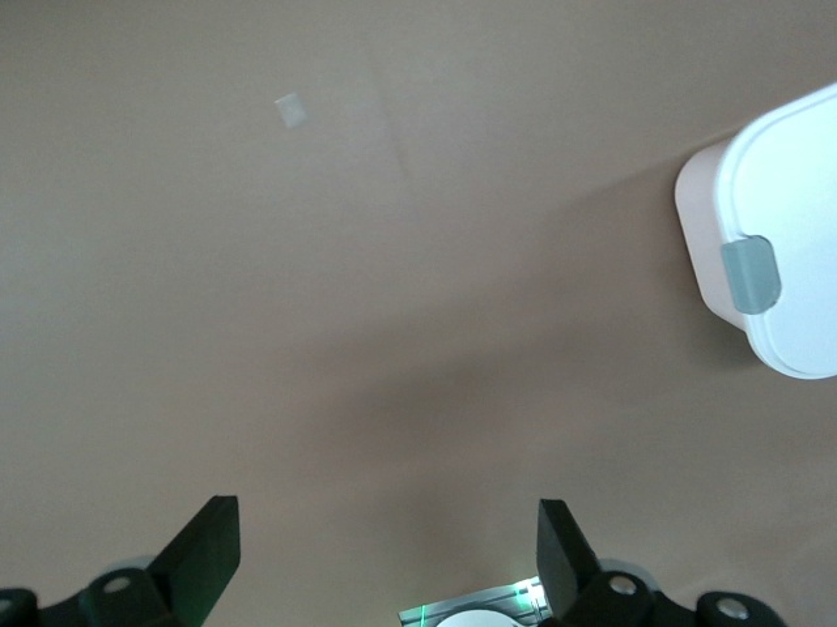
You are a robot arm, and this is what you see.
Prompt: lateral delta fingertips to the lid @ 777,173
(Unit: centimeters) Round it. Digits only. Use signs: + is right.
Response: +29

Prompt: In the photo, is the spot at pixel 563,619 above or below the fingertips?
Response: below

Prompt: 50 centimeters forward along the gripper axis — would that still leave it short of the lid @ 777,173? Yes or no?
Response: no

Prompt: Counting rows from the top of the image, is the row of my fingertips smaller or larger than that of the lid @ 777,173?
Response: larger

